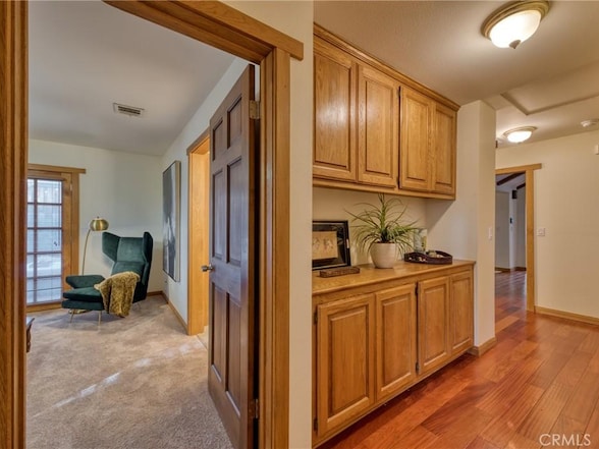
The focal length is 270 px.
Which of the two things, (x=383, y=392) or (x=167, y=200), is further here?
(x=167, y=200)

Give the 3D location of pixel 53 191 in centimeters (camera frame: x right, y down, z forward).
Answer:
(-353, -47, 387)

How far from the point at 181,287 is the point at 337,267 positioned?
2.09 meters

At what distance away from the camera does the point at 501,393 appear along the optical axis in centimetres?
194

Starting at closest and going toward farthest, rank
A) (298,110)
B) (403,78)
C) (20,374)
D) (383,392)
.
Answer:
(20,374)
(298,110)
(383,392)
(403,78)

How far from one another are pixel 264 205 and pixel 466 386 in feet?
6.73

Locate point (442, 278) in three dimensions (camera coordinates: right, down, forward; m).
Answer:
(1.12, 0.42, 2.14)

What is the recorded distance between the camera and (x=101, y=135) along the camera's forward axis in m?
3.48

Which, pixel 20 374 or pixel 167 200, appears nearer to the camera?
pixel 20 374

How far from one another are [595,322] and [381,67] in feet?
13.1

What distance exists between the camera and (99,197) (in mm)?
4144

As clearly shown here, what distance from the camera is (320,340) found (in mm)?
1379

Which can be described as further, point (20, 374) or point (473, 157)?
point (473, 157)

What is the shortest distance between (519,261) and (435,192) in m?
6.52

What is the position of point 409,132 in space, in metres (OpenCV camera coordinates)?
(0.86, -0.72, 2.15)

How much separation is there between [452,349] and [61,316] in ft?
14.8

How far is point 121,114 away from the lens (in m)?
2.76

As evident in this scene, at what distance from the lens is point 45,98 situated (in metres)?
2.40

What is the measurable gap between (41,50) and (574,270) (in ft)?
18.7

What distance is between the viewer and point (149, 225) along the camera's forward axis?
4494 millimetres

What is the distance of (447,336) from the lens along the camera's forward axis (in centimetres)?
218

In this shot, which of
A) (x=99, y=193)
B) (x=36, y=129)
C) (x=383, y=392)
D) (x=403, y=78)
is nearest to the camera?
(x=383, y=392)

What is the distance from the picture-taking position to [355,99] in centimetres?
177
